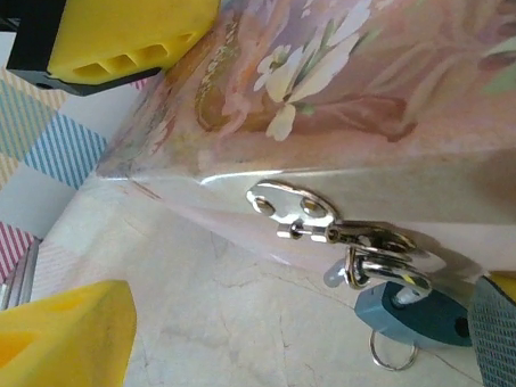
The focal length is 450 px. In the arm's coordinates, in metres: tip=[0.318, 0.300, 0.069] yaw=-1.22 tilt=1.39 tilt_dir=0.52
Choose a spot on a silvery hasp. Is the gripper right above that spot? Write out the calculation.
Silvery hasp: pixel (295, 205)
Spot straight below the gripper: (451, 380)
Error right in the image ≈ 0.014 m, after correcting for the viewing angle (in raw pixels, the point is left of the landing spot)
Error up in the image ≈ 0.007 m
Image right, in the arm's axes = (cos(yaw), sin(yaw)) = (cos(-1.22), sin(-1.22)) = (0.344, -0.939)
Image up, in the arm's axes = (-sin(yaw), cos(yaw)) = (0.939, 0.344)
Move = error right × image right + error up × image up = 0.014 × (0.344, -0.939) + 0.007 × (0.939, 0.344) = (0.011, -0.011) m
Goal = tip + move = (0.318, 0.300) + (0.011, -0.011) = (0.329, 0.289) m
Distance to move = √(0.011² + (-0.011)²) = 0.016 m
Lined up (within 0.02 m)? 0.016 < 0.02, so yes
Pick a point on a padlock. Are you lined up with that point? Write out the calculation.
Padlock: pixel (415, 319)
Spot straight below the gripper: (451, 380)
Error right in the image ≈ 0.006 m, after correcting for the viewing angle (in raw pixels, the point is left of the landing spot)
Error up in the image ≈ 0.005 m
Image right, in the arm's axes = (cos(yaw), sin(yaw)) = (cos(-1.22), sin(-1.22)) = (0.344, -0.939)
Image up, in the arm's axes = (-sin(yaw), cos(yaw)) = (0.939, 0.344)
Move = error right × image right + error up × image up = 0.006 × (0.344, -0.939) + 0.005 × (0.939, 0.344) = (0.007, -0.004) m
Goal = tip + move = (0.318, 0.300) + (0.007, -0.004) = (0.325, 0.296) m
Distance to move = √(0.007² + (-0.004)²) = 0.008 m
Lined up (within 0.02 m)? 0.008 < 0.02, so yes
